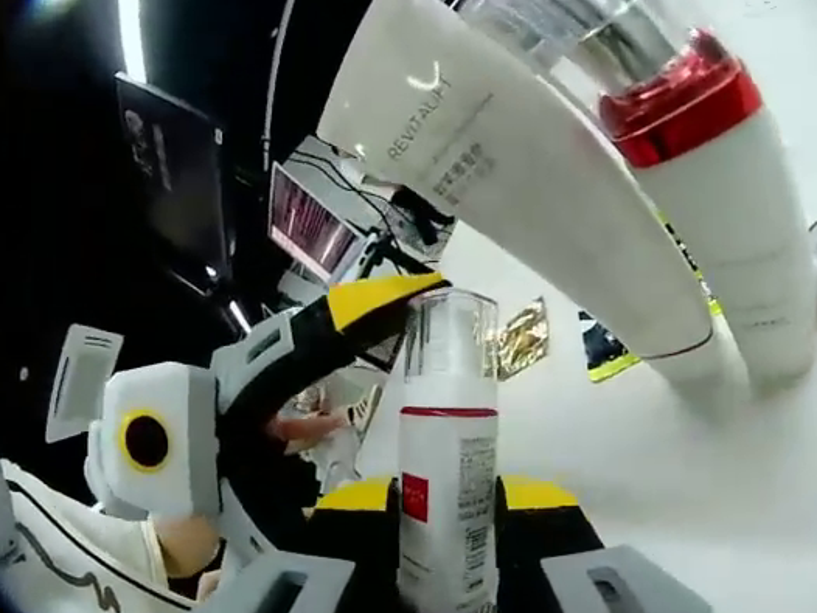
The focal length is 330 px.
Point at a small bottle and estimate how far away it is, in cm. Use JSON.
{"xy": [448, 429], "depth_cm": 9.7}
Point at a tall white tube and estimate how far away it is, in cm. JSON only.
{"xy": [448, 118], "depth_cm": 6.8}
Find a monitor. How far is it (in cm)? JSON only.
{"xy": [193, 173], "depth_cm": 41.7}
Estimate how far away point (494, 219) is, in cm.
9.1
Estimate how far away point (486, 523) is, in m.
0.095
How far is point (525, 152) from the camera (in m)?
0.069
